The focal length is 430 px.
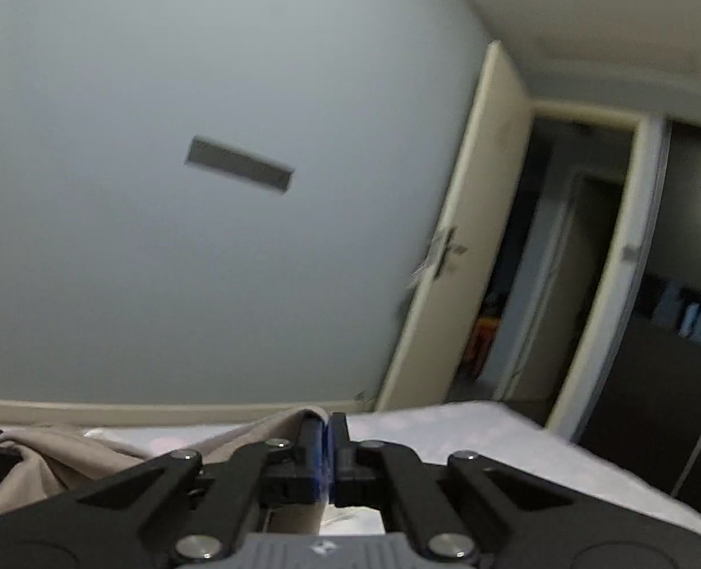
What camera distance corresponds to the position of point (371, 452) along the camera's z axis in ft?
0.32

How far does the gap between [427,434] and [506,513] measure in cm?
106.3

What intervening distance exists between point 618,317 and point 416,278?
1108 millimetres

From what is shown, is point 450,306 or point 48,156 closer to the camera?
point 48,156

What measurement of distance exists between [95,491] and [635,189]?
8.302 ft

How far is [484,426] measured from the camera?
1.24 m

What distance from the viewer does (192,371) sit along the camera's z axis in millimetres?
1518

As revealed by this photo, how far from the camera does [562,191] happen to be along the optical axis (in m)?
3.27

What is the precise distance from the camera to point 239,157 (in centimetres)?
142.9

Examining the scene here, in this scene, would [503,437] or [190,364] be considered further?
[190,364]

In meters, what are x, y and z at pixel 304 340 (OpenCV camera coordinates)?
(-0.192, 0.236, 1.801)

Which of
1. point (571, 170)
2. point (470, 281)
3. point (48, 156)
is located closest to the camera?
point (48, 156)

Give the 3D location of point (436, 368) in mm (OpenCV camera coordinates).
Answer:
(494, 470, 2393)

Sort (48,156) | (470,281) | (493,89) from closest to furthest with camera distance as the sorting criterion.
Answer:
(48,156) → (493,89) → (470,281)

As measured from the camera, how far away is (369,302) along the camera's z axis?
1964mm

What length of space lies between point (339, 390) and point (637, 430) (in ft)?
5.20

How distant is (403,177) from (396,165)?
0.07 m

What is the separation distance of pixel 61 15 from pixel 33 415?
132.8 centimetres

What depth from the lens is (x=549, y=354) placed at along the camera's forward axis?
11.138 ft

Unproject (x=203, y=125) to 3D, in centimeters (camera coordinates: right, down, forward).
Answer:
(-48.2, -54.0, 131.8)

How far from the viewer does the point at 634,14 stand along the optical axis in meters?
1.42

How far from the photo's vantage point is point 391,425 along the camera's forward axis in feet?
3.43

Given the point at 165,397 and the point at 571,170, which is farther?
the point at 571,170
